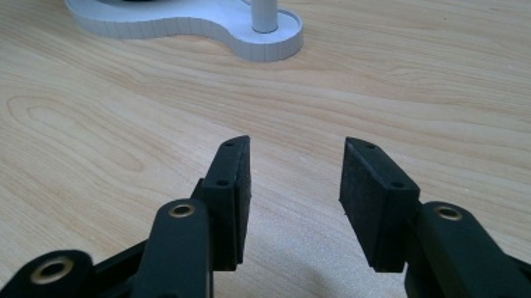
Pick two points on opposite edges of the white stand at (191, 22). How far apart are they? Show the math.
True size ~ 19.4 cm
Opposite edges: (77, 22), (301, 22)
Size in pixels = 301 - 77 = 224 px
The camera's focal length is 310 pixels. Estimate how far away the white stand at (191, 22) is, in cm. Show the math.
Depth = focal length * true size / size in pixels = 310 * 19.4 / 224 = 26.8 cm
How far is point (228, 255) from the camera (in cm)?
7.8
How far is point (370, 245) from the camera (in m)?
0.08
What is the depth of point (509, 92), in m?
0.20
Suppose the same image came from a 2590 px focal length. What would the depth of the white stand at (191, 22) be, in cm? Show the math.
Depth = focal length * true size / size in pixels = 2590 * 19.4 / 224 = 224.3 cm
